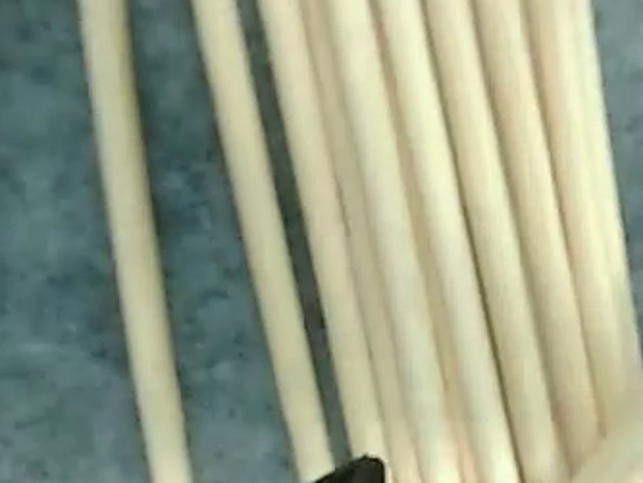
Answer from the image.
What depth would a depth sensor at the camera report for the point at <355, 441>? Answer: 5.7 inches.
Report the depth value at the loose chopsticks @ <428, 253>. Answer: 5.5 inches.
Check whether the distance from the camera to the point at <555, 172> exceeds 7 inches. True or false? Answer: False.
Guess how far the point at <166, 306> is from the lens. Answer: 5.9 inches.
